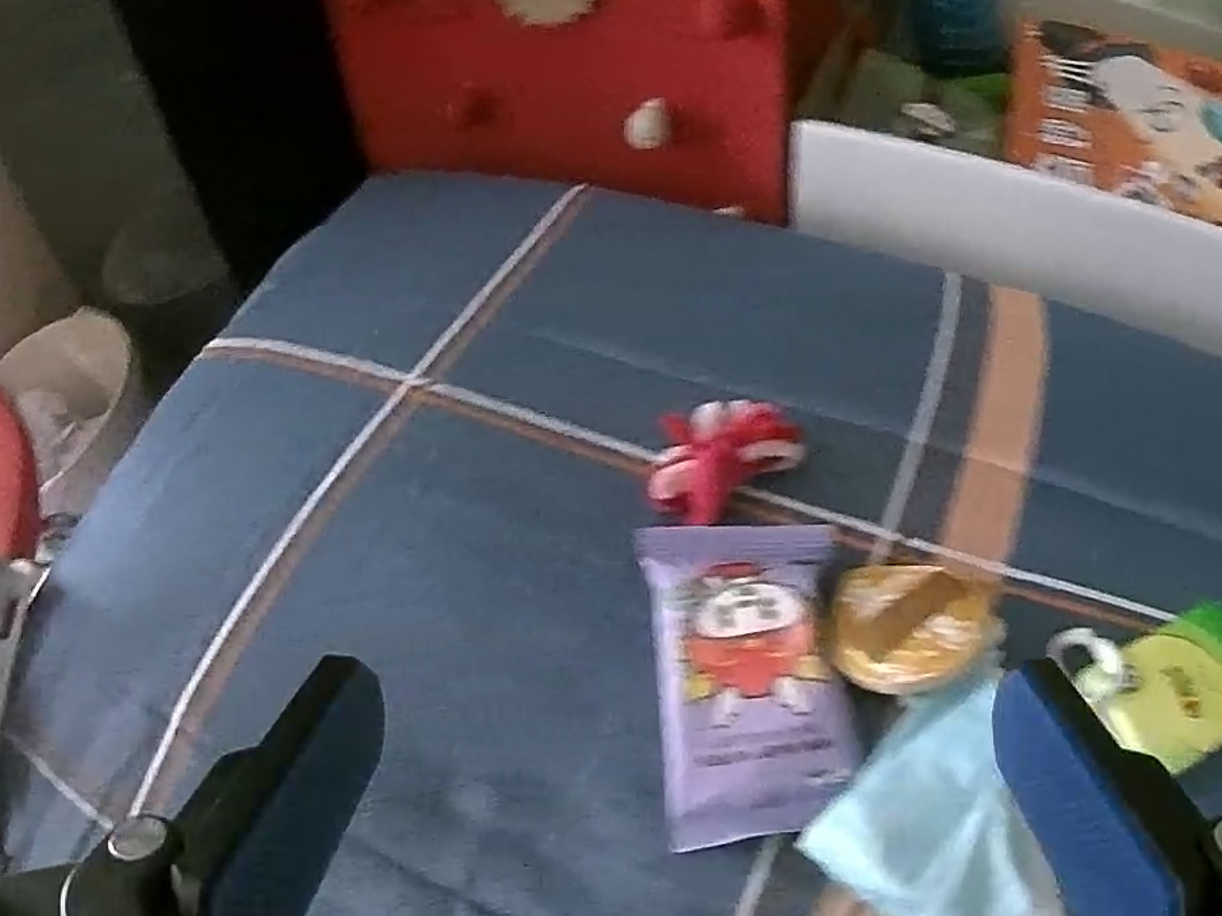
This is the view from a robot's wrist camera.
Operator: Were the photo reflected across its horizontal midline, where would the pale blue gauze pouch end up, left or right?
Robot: right
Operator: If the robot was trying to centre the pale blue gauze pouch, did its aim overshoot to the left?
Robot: yes
